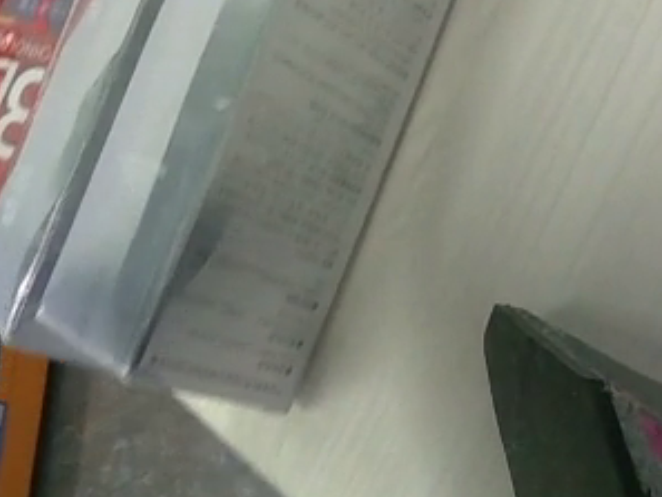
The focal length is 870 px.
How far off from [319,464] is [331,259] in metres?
0.04

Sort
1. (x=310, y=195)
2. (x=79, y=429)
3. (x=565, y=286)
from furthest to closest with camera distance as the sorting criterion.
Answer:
(x=79, y=429), (x=310, y=195), (x=565, y=286)

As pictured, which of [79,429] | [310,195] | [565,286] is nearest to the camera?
[565,286]

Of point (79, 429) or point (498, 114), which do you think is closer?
point (498, 114)

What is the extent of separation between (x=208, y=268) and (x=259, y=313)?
17 mm

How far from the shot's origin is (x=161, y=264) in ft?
0.52

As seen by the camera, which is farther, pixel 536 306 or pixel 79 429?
pixel 79 429

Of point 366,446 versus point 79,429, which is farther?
point 79,429

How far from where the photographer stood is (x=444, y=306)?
0.560ft

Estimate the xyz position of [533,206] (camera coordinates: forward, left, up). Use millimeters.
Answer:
(164, -37, 8)

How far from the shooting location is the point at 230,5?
0.16m

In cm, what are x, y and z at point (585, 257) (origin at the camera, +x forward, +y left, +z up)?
(15.5, -4.4, -0.1)

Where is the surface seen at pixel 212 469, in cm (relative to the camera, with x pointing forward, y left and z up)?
(69.0, 9.4, -17.3)

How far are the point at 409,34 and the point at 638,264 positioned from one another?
67 millimetres

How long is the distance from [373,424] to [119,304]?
55mm

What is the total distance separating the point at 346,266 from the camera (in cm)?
19.0

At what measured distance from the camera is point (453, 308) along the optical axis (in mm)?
169

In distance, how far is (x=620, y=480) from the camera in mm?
101

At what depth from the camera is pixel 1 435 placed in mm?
780

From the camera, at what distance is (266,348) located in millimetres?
179

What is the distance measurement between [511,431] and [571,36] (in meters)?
0.08

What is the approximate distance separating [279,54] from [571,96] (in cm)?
5.5

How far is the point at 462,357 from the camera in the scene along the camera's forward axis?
16.5 cm
